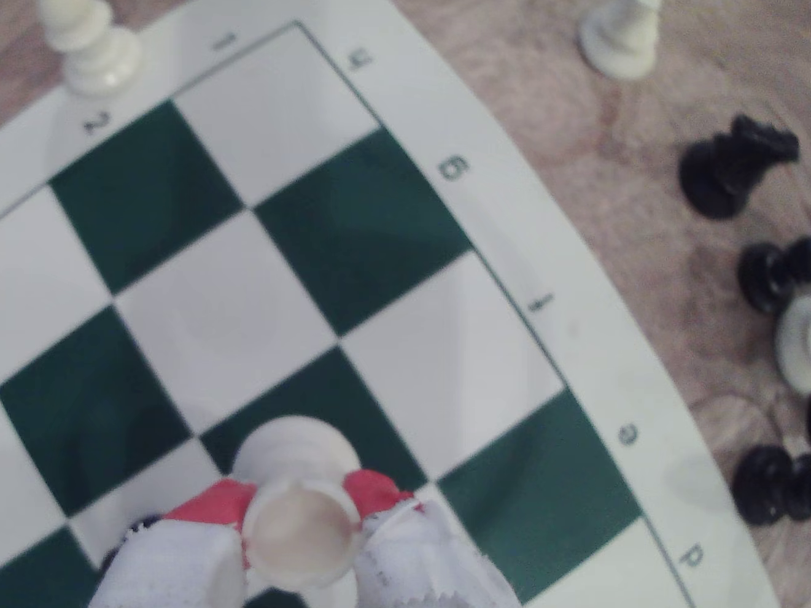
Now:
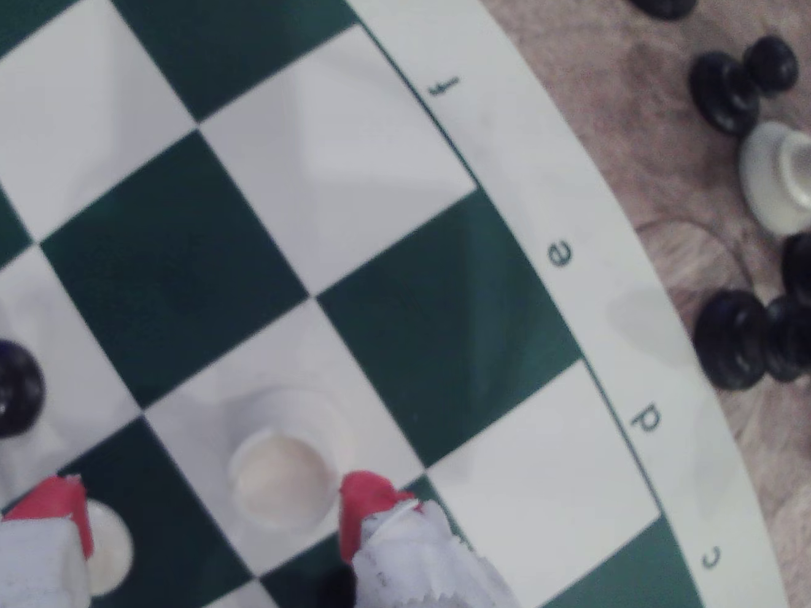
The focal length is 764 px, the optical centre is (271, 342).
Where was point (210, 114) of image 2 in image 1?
[349, 328]
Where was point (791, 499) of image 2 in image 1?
[809, 602]
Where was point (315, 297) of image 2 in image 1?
[438, 482]
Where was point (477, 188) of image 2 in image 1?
[565, 387]
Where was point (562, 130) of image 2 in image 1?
[633, 330]
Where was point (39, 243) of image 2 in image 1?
[202, 436]
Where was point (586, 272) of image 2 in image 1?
[649, 447]
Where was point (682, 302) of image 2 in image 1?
[724, 461]
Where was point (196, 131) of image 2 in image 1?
[338, 343]
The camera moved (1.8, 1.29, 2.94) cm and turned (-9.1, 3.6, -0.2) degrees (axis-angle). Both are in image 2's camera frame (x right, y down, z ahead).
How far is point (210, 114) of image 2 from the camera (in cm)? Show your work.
In image 1: (349, 328)
Lens distortion: too large to triangulate
Depth by eye ≈ 13.4 cm
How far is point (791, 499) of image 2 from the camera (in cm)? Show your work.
In image 1: (809, 602)
Lens distortion: too large to triangulate
Depth by eye ≈ 12.9 cm
